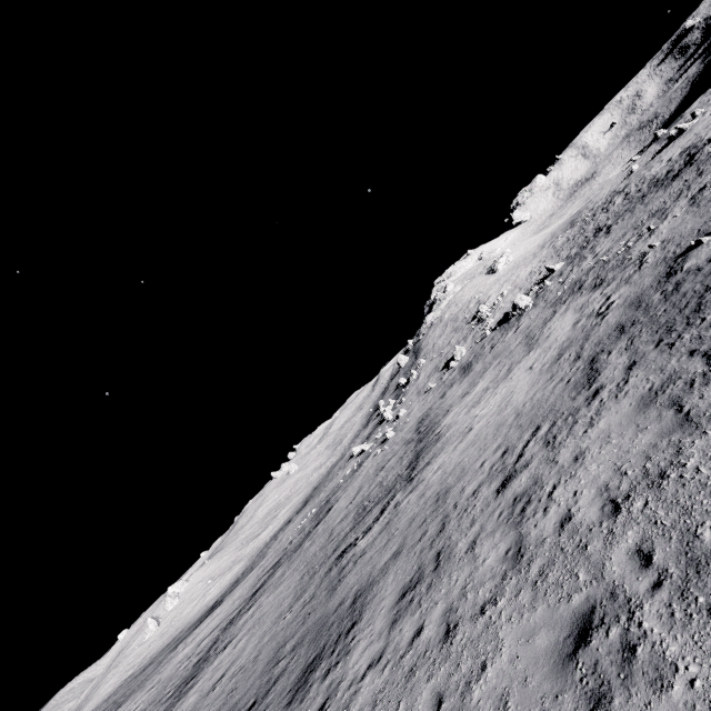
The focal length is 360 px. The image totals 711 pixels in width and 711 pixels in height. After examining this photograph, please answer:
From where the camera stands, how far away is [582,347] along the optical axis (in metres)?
14.9

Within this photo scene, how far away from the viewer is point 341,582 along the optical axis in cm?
1440

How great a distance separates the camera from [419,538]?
39.3ft

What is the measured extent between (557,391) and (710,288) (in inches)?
206

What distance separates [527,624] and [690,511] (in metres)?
3.06

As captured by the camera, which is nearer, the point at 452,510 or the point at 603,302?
the point at 452,510

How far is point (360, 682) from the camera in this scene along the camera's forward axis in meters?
8.11

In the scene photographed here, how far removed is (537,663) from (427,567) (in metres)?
5.07

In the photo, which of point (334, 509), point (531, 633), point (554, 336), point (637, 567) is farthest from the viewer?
point (334, 509)

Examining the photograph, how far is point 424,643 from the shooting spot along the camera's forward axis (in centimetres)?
746

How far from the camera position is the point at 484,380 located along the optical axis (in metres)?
24.1

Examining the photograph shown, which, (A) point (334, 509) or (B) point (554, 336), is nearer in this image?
(B) point (554, 336)

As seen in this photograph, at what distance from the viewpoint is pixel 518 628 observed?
5.94 metres

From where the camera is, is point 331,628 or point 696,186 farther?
point 696,186

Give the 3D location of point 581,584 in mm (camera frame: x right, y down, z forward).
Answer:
(3597, 3650, 5656)

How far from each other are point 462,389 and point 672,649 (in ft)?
80.3

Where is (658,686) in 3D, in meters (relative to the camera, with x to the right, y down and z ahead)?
(3.31, 3.62, 3.89)

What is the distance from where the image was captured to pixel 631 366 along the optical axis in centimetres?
1036

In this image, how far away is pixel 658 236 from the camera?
18547mm

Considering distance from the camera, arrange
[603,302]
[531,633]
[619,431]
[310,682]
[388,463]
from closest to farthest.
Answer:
[531,633], [619,431], [310,682], [603,302], [388,463]

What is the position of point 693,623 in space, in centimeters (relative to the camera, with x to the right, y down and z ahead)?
(389, 309, 409)

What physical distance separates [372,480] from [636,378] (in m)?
20.6

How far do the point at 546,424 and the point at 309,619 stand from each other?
457 inches
